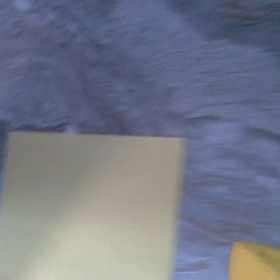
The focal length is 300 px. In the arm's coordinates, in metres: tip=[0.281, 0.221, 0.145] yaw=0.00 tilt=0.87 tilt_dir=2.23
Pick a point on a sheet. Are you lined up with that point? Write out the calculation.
Sheet: at (89, 229)
Where the gripper would land if it went straight down: (219, 230)
Error right in the picture ~ -0.106 m
Error up in the picture ~ -0.001 m
Picture right, in the arm's axes = (cos(yaw), sin(yaw)) = (cos(0.00), sin(0.00)) = (1.000, 0.000)
Picture up, in the arm's axes = (-sin(yaw), cos(yaw)) = (0.000, 1.000)
Move = error right * picture right + error up * picture up = -0.106 * (1.000, 0.000) + (-0.001) * (0.000, 1.000) = (-0.106, -0.001) m
Target = tip + move = (0.281, 0.221) + (-0.106, -0.001) = (0.175, 0.220) m
Length of the move = sqrt((-0.106)**2 + (-0.001)**2) = 0.106 m
Lined up (within 0.02 m)? 0.106 >= 0.02, so no
